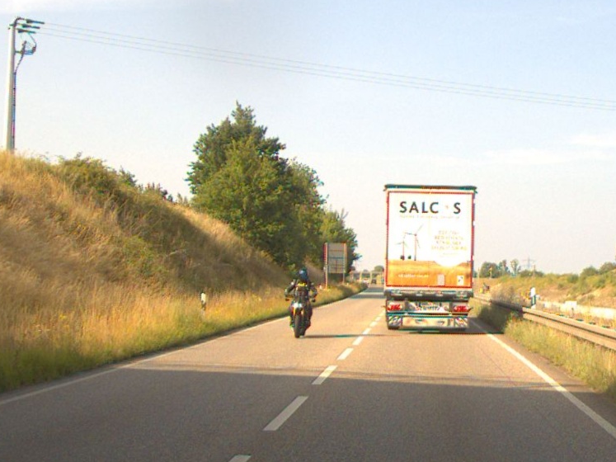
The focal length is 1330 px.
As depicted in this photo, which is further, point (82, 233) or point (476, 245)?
point (82, 233)

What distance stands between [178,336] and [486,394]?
14.2m

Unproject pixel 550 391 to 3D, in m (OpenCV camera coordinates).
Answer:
(3.42, 2.16, 18.60)

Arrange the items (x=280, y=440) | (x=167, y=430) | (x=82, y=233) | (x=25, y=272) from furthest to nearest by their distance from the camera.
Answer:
1. (x=82, y=233)
2. (x=25, y=272)
3. (x=167, y=430)
4. (x=280, y=440)

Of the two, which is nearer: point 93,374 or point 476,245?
point 93,374

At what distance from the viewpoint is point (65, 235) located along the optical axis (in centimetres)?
4734

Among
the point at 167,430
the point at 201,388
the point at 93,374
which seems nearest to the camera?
the point at 167,430

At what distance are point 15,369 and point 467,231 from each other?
19.6 meters

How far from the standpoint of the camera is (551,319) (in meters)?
31.7

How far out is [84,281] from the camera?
4051 centimetres

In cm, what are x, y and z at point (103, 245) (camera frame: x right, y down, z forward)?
(-714, 50, 4812)

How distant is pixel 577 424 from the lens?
1422cm

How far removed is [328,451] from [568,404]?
5.45 metres

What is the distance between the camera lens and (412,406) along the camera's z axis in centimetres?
1629

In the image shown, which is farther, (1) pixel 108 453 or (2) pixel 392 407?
(2) pixel 392 407

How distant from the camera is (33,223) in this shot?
146ft

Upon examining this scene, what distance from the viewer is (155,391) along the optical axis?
18.8 m

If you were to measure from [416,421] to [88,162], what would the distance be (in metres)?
49.8

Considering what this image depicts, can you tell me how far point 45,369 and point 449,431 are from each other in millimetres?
8508

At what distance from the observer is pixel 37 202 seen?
4871 cm

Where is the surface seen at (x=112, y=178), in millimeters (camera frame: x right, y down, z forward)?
(-8852, -2249, 62401)

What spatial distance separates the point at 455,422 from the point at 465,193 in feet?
75.1

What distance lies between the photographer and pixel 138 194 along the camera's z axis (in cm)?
7463
